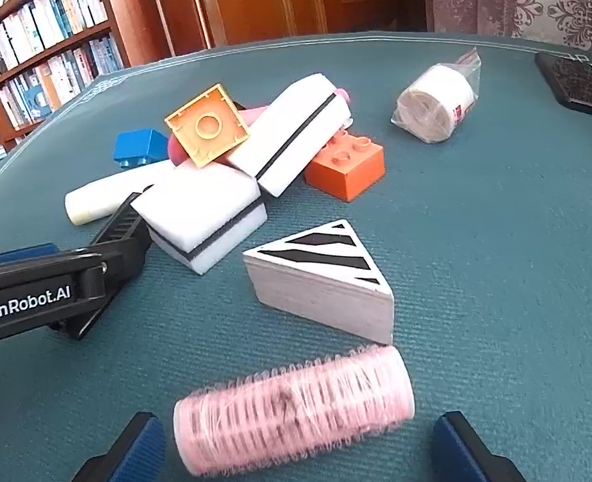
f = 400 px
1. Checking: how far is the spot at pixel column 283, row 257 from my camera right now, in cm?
13.6 cm
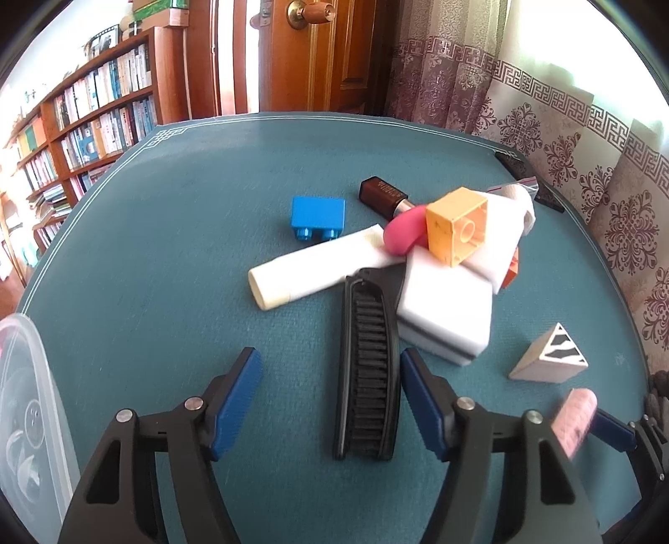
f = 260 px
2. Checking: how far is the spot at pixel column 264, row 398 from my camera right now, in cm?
11.0 cm
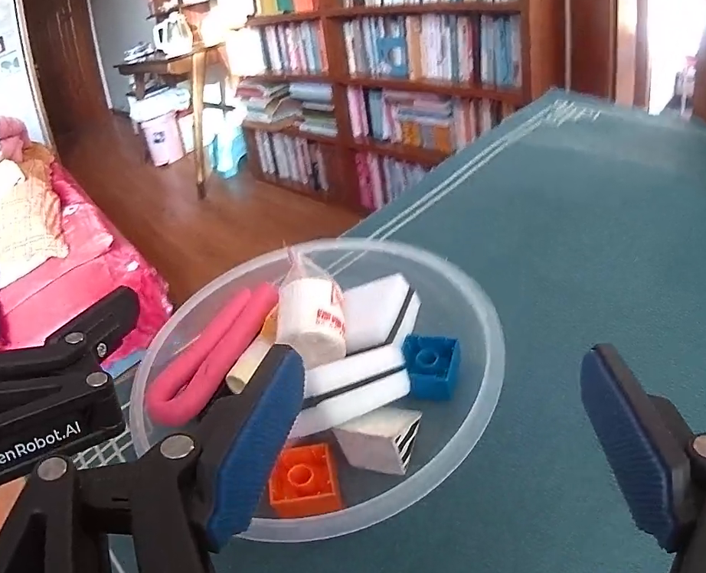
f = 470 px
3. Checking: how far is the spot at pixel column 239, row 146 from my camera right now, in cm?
248.6 cm
